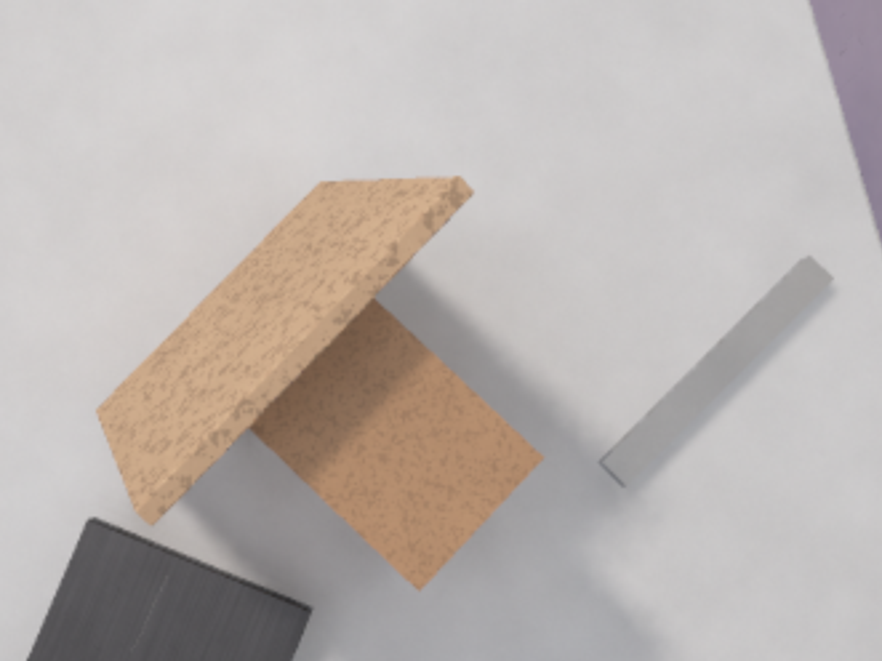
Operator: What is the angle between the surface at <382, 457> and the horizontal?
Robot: around 0°
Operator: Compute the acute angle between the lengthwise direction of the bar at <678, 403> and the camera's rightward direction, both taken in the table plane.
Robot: around 45°
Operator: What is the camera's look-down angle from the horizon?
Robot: around 80°
